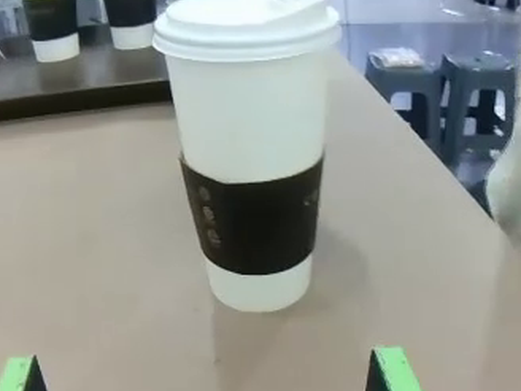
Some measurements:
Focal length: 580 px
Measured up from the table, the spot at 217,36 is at 0.160 m.
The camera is 0.225 m above the table.
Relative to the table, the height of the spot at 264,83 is 0.138 m.
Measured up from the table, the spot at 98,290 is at 0.000 m.
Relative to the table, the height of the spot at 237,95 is 0.134 m.
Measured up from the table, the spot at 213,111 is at 0.125 m.
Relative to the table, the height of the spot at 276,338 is 0.000 m.
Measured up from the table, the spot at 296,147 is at 0.103 m.
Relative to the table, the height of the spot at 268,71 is 0.144 m.
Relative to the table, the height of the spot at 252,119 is 0.122 m.
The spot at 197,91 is 0.134 m above the table.
